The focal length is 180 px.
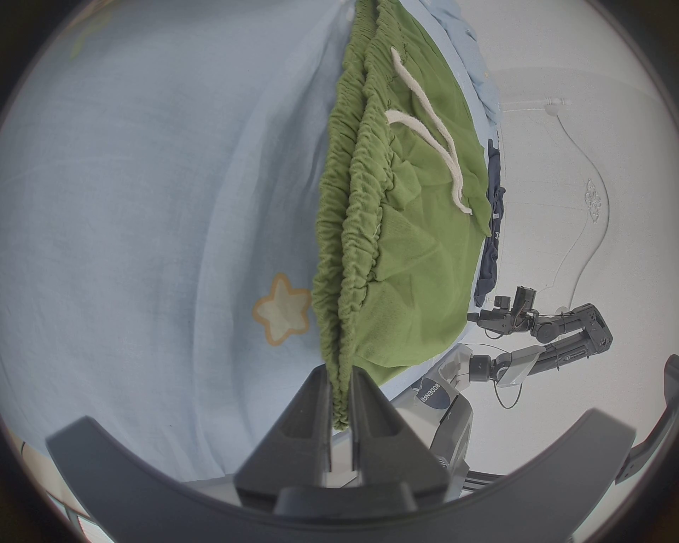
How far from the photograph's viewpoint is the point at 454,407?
228 millimetres

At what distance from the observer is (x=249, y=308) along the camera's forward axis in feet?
0.26

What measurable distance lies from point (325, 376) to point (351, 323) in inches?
1.03

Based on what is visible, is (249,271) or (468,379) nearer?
(249,271)

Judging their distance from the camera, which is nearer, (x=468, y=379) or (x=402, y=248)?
(x=402, y=248)

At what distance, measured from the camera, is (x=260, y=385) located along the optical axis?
9.0 centimetres

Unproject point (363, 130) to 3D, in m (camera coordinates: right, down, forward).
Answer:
(0.012, -0.069, 0.076)

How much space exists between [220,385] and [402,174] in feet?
0.51

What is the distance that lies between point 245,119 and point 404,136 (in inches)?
3.92

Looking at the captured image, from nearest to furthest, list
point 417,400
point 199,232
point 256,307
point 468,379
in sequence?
point 199,232, point 256,307, point 417,400, point 468,379

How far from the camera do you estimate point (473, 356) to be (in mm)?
459

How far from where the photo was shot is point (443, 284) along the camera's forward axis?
15.9 centimetres

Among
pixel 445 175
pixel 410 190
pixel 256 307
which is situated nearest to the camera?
pixel 256 307

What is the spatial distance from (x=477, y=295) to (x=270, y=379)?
0.62 meters

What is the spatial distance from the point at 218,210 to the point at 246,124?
4.1 centimetres

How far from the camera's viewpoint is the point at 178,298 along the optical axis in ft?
0.19

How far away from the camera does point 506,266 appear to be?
73.6 centimetres

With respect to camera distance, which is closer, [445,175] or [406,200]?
[406,200]

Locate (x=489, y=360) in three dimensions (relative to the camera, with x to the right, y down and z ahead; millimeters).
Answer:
(447, 264, 416)

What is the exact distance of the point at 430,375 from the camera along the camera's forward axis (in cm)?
30.2

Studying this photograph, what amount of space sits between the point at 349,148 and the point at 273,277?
73 mm

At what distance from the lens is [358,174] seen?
3.06 inches

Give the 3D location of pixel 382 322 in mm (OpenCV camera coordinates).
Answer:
(28, 32, 113)
